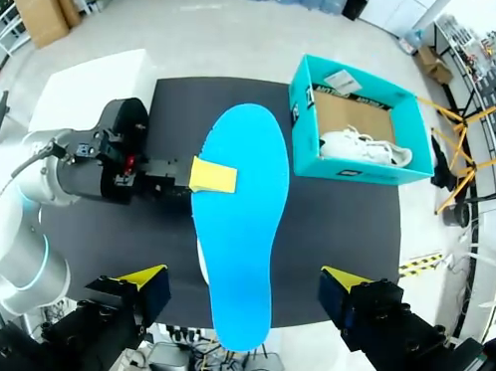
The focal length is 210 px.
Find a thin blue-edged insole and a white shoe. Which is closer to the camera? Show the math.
Thin blue-edged insole: at (236, 224), depth: about 18.6 cm
White shoe: at (347, 144), depth: about 48.3 cm
Compare the depths: 18.6 < 48.3
Closer to the camera: thin blue-edged insole
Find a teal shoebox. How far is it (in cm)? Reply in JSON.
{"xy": [334, 94], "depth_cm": 57.8}
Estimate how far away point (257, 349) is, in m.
1.00
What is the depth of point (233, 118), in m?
0.20
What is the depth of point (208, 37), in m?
1.47
